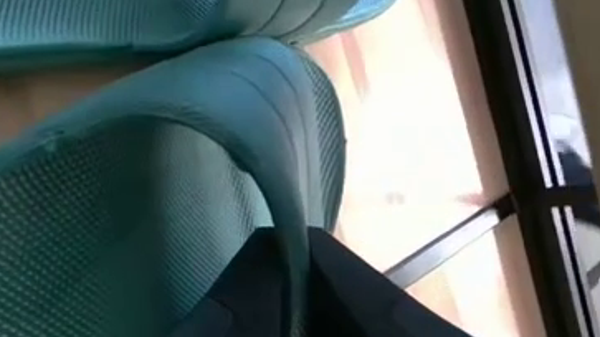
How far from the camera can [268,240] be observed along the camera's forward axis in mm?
98

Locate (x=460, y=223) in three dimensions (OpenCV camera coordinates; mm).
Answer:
(71, 25, 250)

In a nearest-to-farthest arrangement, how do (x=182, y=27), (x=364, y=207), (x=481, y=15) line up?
(x=182, y=27), (x=364, y=207), (x=481, y=15)

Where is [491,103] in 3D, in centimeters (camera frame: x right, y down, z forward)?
(9.2, -3.2, 27.0)

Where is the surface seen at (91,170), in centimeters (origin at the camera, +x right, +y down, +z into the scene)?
(-4.8, 0.1, 11.8)

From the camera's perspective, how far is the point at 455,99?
251 millimetres

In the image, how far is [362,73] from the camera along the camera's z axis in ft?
0.71

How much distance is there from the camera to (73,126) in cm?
11.0

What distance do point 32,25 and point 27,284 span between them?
0.214 feet

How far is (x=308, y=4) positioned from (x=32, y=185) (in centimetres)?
9.8

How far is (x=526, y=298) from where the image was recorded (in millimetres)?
282

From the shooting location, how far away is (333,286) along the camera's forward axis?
80 millimetres

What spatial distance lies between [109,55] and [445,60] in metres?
0.16

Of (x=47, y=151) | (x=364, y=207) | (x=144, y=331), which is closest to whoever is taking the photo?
(x=47, y=151)

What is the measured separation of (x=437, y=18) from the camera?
24.6cm

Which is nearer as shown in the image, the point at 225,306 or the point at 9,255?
the point at 225,306

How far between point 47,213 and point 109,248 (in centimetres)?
1.8

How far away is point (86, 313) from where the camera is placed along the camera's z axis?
0.410ft

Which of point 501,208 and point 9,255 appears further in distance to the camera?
point 501,208

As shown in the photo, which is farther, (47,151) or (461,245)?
(461,245)

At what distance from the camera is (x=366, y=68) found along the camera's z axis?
0.710 ft

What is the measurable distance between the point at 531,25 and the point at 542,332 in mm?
156

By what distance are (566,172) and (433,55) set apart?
3.86 inches
